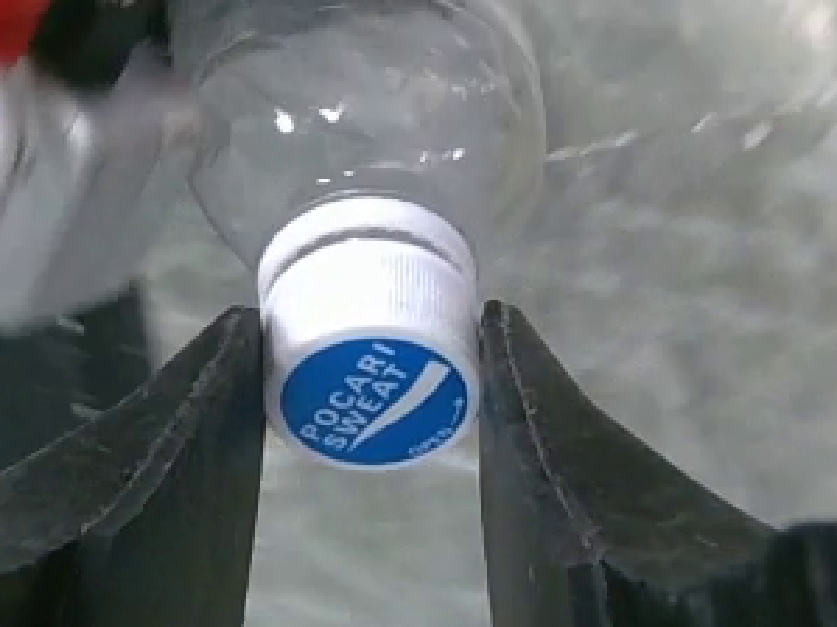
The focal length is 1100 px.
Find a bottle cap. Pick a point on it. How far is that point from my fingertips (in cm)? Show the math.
Where the fingertips would meet: at (367, 332), depth ≈ 14.9 cm
Bottle cap: at (365, 284), depth ≈ 13.8 cm
Forward = object depth − fingertip depth = 13.8 − 14.9 = -1.1 cm
Right of the fingertips ≈ 0.0 cm
Down from the fingertips ≈ -0.7 cm
Total distance = √(forward² + right² + down²) = √((-1.1)² + 0.0² + (-0.7)²) = 1.3 cm
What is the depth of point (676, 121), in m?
0.40
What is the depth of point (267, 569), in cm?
45.0
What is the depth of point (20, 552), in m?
0.07
